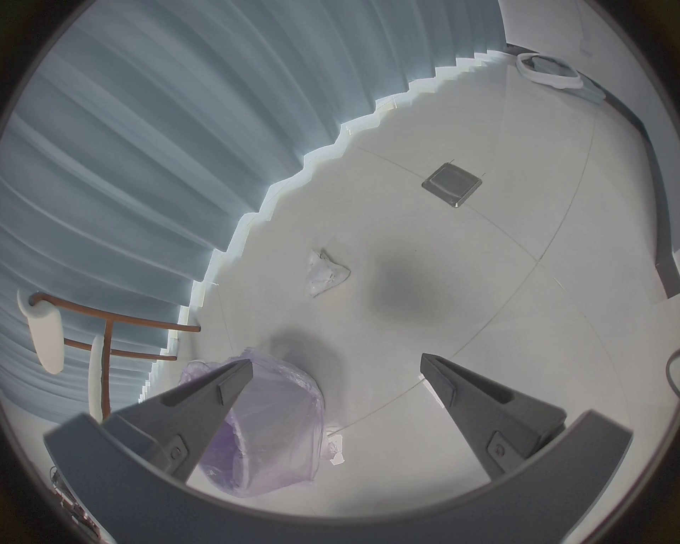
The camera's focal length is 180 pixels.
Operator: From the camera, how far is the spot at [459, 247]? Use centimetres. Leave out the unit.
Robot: 34.8
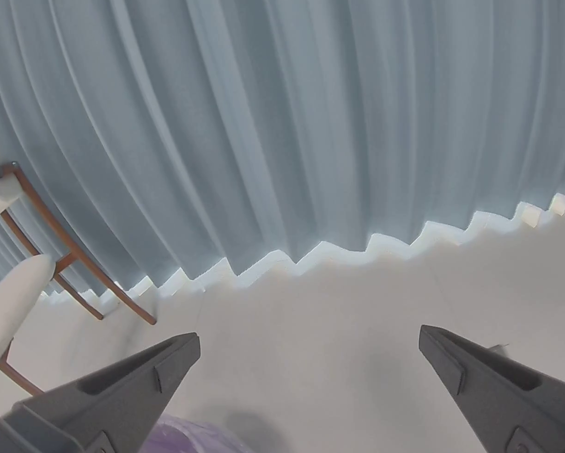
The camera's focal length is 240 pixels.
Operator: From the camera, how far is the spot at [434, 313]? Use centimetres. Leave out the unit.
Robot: 55.7
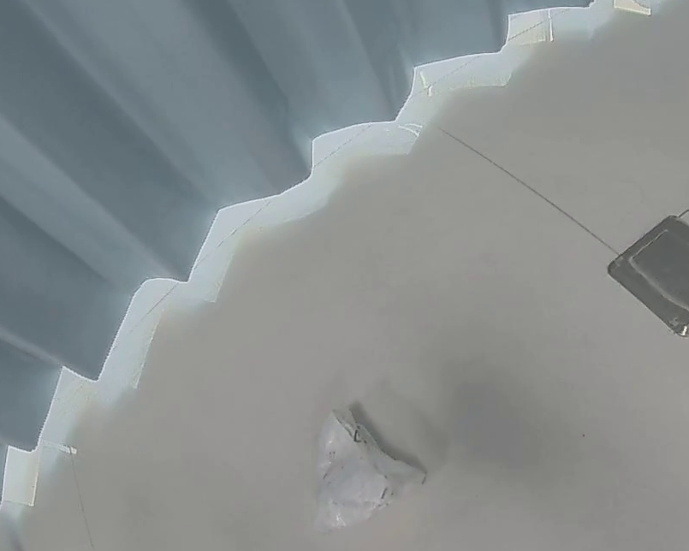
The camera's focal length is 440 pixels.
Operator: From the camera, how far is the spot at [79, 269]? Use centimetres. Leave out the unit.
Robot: 66.6
